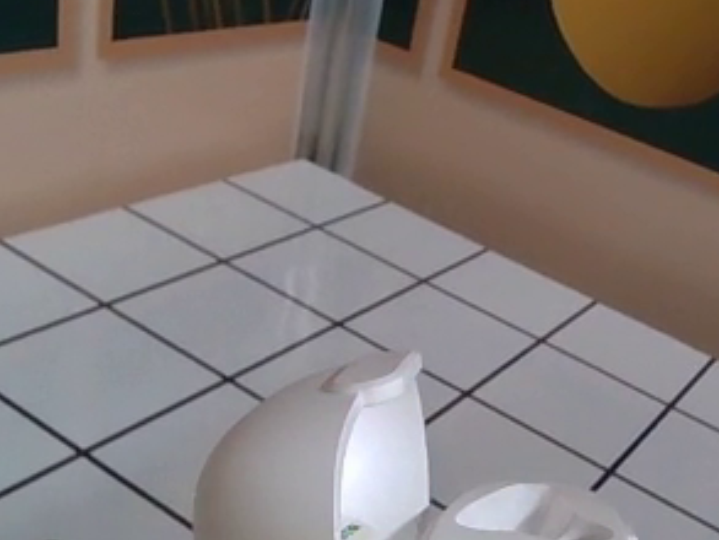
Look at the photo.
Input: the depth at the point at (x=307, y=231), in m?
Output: 0.747 m
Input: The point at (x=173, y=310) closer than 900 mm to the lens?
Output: yes
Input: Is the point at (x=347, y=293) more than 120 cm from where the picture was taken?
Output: no
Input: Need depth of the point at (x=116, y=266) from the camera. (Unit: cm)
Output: 65.1 cm
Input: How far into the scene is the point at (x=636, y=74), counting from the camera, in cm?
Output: 73.4 cm
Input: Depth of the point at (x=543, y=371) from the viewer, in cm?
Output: 62.4 cm
